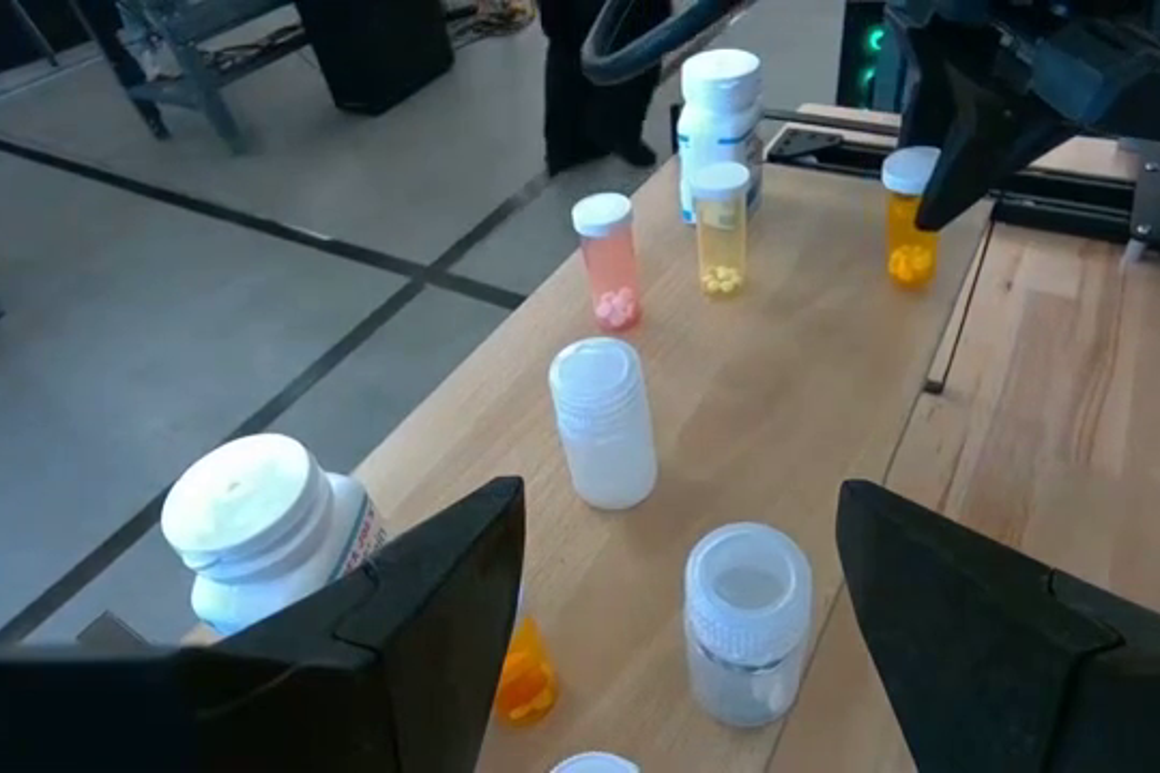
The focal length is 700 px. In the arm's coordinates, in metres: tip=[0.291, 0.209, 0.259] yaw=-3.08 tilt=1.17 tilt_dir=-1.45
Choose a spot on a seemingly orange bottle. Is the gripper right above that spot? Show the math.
Seemingly orange bottle: at (905, 217)
Where the gripper would land: below the picture
Error right in the picture ~ 0.107 m
Error up in the picture ~ 0.230 m
Picture right, in the arm's axes = (cos(yaw), sin(yaw)) = (cos(-3.08), sin(-3.08)) = (-0.998, -0.062)
Picture up, in the arm's axes = (-sin(yaw), cos(yaw)) = (0.062, -0.998)
Move = error right * picture right + error up * picture up = 0.107 * (-0.998, -0.062) + 0.230 * (0.062, -0.998) = (-0.093, -0.236) m
Goal = tip + move = (0.291, 0.209) + (-0.093, -0.236) = (0.198, -0.027) m
Distance to move = sqrt((-0.093)**2 + (-0.236)**2) = 0.254 m
Lined up (within 0.02 m)? 0.254 >= 0.02, so no
